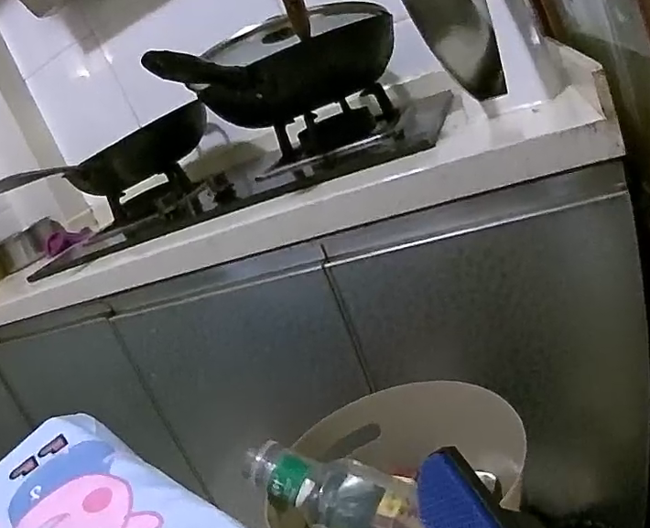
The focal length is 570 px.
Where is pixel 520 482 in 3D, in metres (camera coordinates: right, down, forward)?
(0.144, 0.146, 0.358)

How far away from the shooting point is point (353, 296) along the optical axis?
0.683 m

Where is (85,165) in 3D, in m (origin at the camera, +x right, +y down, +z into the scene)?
(-0.395, -0.173, 0.881)

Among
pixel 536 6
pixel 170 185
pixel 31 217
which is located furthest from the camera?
pixel 31 217

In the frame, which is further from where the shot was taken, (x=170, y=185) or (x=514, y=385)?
(x=170, y=185)

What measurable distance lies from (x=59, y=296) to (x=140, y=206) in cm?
26.1

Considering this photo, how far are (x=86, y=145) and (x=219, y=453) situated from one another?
2.942 ft

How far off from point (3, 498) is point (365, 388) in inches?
18.37

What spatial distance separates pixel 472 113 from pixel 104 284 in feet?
1.888

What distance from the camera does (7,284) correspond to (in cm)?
108.4

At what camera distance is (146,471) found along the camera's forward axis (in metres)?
0.469

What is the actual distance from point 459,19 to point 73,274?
682mm

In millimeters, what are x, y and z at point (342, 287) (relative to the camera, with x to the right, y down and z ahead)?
(22, 28, 683)

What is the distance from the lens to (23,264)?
48.89 inches

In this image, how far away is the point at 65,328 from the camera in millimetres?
874

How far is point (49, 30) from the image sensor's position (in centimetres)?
122.3

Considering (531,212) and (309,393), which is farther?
(309,393)

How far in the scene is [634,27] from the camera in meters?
0.442

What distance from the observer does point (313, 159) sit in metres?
0.815

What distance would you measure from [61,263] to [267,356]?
455mm

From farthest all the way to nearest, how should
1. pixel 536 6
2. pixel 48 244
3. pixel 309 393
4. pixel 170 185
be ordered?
pixel 48 244
pixel 170 185
pixel 536 6
pixel 309 393

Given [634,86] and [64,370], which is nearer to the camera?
[634,86]

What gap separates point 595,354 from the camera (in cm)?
61.1
